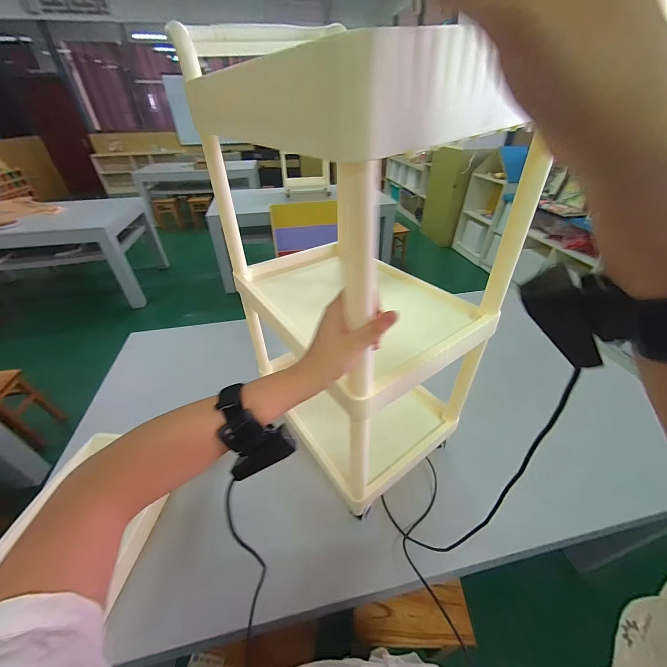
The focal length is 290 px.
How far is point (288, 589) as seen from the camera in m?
0.533

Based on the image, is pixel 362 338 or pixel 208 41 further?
pixel 208 41

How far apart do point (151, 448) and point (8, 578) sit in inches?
4.00

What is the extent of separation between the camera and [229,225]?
59.9 centimetres

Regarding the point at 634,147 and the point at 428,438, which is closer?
the point at 634,147

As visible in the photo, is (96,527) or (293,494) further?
(293,494)

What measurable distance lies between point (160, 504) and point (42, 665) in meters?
0.602

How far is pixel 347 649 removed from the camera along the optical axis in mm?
733

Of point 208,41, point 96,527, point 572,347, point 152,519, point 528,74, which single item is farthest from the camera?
point 152,519

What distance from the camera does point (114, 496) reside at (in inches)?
9.10

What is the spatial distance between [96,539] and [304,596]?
1.570ft

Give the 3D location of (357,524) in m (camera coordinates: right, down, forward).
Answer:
(0.052, 0.413, 0.620)

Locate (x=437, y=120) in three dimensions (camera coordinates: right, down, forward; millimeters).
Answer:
(76, -154, 208)

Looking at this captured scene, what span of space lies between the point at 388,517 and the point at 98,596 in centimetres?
58.0

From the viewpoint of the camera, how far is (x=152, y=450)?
25.4cm

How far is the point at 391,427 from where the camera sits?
0.728 meters

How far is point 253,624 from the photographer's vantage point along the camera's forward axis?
0.488m

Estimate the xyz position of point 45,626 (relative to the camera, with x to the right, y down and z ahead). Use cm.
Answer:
(-15.9, 16.2, 15.9)

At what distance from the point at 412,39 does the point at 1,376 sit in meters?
2.195

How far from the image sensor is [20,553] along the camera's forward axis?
19.8 cm

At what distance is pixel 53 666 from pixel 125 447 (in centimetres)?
13.4

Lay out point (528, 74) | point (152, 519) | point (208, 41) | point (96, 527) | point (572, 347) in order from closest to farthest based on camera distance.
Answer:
point (528, 74), point (572, 347), point (96, 527), point (208, 41), point (152, 519)

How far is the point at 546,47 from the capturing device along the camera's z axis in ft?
0.304
